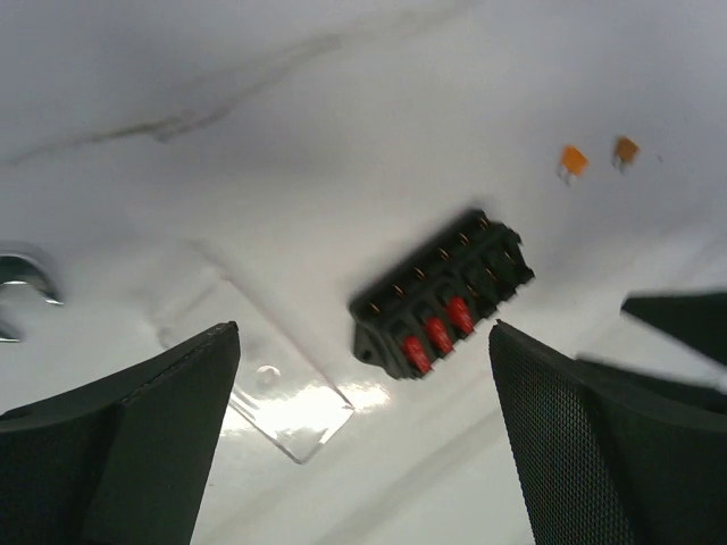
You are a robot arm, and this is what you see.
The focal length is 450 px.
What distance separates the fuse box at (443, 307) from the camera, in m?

0.218 metres.

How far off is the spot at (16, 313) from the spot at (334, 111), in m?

0.153 metres.

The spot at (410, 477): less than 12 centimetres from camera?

No.

